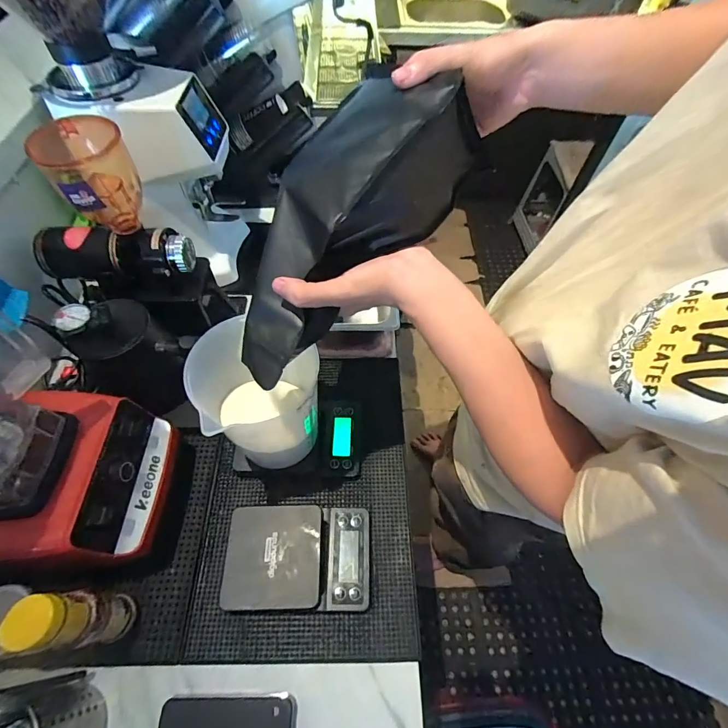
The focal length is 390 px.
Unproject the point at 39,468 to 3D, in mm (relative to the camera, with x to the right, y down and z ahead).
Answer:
(-346, 111, 418)

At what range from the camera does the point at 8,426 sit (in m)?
0.425

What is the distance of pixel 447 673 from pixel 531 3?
225.2 cm

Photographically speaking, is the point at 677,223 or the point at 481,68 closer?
the point at 677,223

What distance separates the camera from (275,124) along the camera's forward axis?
2.682 ft

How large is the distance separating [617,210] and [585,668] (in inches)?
52.82

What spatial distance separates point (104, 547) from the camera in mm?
435

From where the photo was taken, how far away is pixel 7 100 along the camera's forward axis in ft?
2.154

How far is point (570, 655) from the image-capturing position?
112.8 centimetres

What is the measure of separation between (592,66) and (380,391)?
0.492 m

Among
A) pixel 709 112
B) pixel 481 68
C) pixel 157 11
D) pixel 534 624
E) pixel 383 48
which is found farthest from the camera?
pixel 383 48

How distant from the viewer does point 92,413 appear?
474mm

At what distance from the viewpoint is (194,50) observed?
69.1 centimetres

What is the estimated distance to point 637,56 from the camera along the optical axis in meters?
0.339

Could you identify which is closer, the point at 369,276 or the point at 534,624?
the point at 369,276

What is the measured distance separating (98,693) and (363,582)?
0.330 metres

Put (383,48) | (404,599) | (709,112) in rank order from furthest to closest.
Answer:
(383,48), (404,599), (709,112)

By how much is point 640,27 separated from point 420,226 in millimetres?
241

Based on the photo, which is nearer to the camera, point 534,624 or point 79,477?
point 79,477

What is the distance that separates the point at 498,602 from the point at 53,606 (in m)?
1.197

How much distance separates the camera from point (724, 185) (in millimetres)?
218

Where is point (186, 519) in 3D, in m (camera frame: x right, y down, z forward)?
(-0.259, 0.227, 0.571)

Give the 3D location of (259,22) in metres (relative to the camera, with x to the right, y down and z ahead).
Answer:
(-0.192, -0.630, 0.722)
